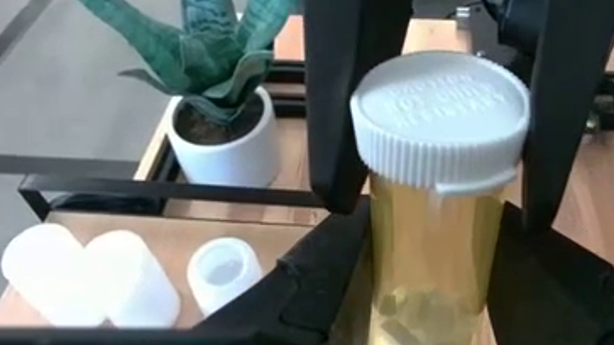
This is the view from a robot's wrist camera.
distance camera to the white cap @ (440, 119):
0.081 meters
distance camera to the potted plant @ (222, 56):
0.429 meters
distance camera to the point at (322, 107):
0.095 meters
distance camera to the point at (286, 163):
0.576 meters
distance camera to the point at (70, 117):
1.942 meters
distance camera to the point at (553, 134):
0.083 meters
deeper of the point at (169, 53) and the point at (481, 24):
The point at (481, 24)
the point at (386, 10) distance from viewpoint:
0.107 meters
